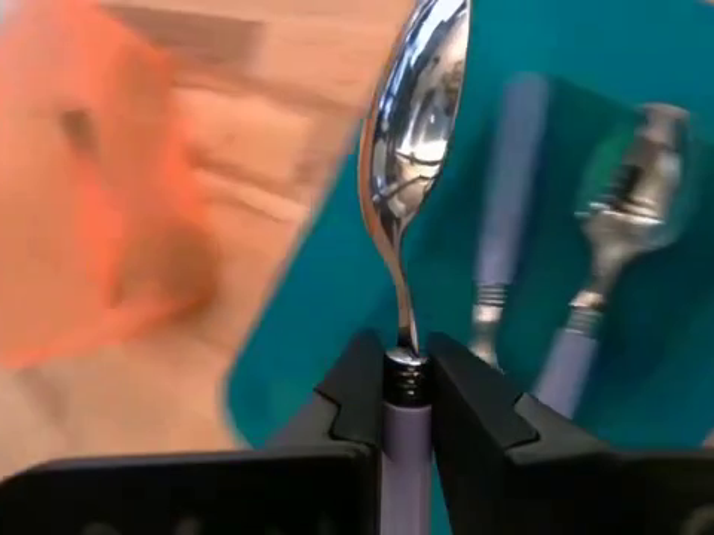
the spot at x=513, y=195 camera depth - 19.1 cm
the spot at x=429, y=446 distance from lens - 8.9 cm
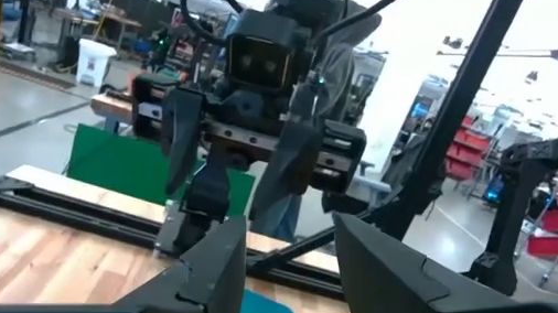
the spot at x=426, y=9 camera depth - 421.5 cm
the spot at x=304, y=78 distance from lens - 26.6 cm
